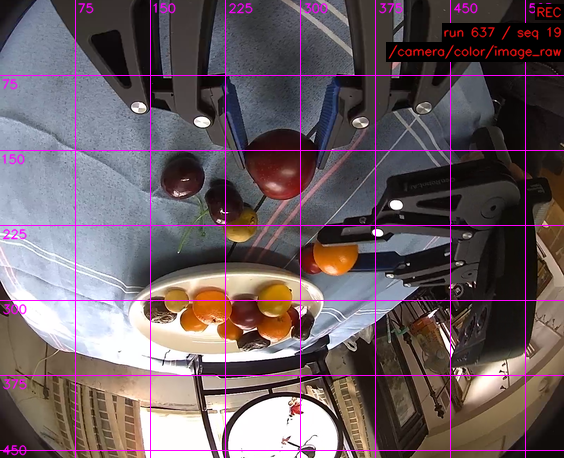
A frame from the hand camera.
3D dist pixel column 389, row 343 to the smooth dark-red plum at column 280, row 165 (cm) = 207.3
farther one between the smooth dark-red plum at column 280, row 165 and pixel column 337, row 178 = pixel column 337, row 178
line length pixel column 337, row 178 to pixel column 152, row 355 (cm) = 53.8
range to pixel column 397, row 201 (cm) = 9.8
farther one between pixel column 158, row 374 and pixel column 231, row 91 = pixel column 158, row 374
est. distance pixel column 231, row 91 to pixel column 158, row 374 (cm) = 119.9
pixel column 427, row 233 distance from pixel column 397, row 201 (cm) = 3.5
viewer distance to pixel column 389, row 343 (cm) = 152.6
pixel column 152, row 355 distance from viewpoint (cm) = 37.0
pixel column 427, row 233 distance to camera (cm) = 10.8
